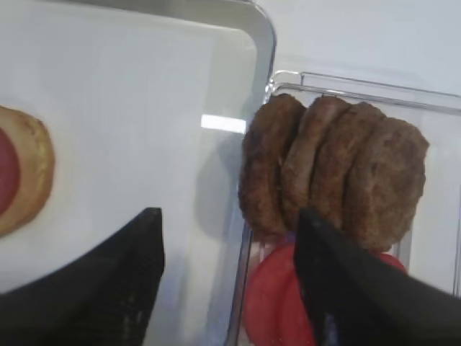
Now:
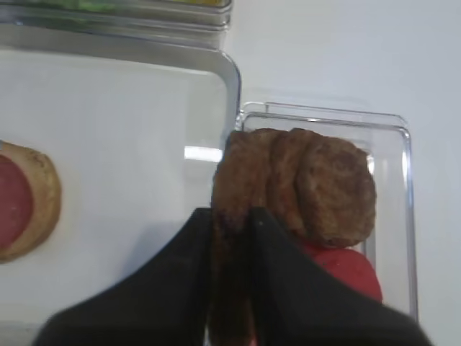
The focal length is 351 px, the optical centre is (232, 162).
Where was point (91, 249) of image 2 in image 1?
[87, 231]
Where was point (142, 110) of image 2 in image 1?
[153, 71]
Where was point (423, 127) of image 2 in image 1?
out of view
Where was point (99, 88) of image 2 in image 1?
[103, 40]
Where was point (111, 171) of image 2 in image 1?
[114, 142]
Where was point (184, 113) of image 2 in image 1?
[204, 78]
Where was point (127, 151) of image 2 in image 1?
[134, 119]
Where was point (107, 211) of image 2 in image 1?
[108, 189]
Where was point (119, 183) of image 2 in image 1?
[123, 157]
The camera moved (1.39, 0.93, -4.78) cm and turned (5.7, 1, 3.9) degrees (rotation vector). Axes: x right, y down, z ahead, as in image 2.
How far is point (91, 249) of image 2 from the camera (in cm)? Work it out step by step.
In image 1: (87, 231)
Lens distortion: small
Corrected for the turn = (87, 231) rotated by (-5.7, -1, -3.9) degrees = (82, 279)
Disparity in y = 279 - 249 = 30 px
Pixels from centre = 279 - 162 = 117 px
Depth = (focal length · move down - pixels from centre · move ahead) / disparity = (351 · 0.93 - 117 · (-4.78)) / 30 = (326.43 - (-559.26)) / 30 = 885.69 / 30 = 29.5 cm
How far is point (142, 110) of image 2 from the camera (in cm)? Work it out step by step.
In image 1: (153, 71)
Lens distortion: small
Corrected for the turn = (153, 71) rotated by (-5.7, -1, -3.9) degrees = (143, 113)
Disparity in y = 113 - 110 = 3 px, too small to triangulate
Depth by eye ≈ 31.3 cm
